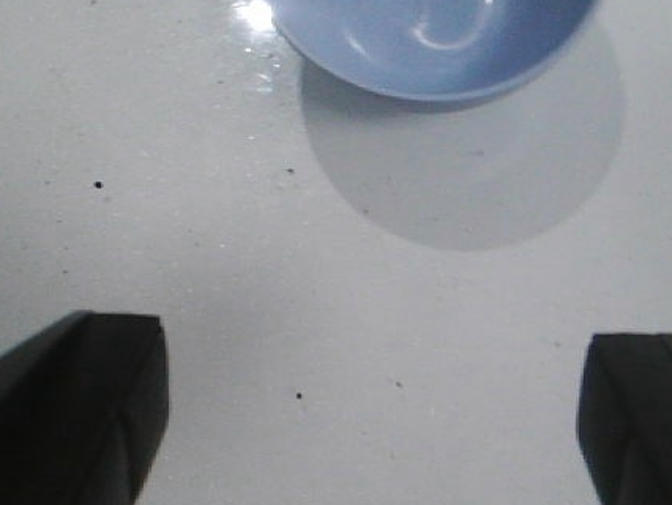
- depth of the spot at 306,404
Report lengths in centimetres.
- 29.9 centimetres
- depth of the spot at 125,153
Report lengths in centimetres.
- 32.5 centimetres
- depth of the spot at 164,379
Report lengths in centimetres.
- 11.3 centimetres
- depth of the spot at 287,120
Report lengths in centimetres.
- 32.3 centimetres
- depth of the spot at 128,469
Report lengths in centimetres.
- 9.8 centimetres
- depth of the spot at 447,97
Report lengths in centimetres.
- 25.9 centimetres
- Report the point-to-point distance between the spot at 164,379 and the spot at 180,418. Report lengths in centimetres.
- 19.6 centimetres
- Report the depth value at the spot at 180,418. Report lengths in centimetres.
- 30.1 centimetres
